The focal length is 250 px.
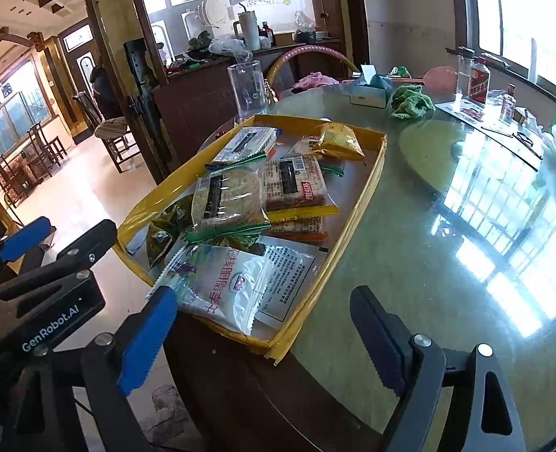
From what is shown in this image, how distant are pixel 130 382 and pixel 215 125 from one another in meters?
1.36

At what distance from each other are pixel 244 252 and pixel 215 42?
1.39 meters

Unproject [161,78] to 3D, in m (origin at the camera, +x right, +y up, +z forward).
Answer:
(-0.587, 0.758, 1.004)

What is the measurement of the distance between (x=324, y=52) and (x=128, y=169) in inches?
80.06

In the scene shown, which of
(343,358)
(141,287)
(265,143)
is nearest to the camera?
(343,358)

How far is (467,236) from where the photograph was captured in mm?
252

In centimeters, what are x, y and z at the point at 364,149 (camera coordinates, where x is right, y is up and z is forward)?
(12.6, 10.9, 33.2)

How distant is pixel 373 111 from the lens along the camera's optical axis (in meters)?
0.46

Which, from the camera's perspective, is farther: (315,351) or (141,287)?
(141,287)

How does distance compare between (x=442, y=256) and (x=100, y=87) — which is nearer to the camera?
(x=442, y=256)

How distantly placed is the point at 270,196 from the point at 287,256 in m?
0.06

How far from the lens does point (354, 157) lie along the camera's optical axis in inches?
11.01

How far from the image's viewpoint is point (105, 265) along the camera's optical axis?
1.30 metres

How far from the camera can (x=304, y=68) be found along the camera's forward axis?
1.32 meters

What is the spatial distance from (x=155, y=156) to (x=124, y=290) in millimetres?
779

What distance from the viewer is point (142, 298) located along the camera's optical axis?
1.12 m

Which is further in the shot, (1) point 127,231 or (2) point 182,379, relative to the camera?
(1) point 127,231

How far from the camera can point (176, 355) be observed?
0.21 m

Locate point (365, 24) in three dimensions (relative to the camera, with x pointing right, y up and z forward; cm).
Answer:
(67.0, 146.0, 127.8)

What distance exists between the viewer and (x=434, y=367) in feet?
0.20

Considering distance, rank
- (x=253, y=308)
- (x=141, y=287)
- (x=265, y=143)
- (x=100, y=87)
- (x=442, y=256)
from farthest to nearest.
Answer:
1. (x=100, y=87)
2. (x=141, y=287)
3. (x=265, y=143)
4. (x=442, y=256)
5. (x=253, y=308)

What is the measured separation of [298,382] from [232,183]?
0.642ft

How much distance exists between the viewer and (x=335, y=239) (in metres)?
0.23
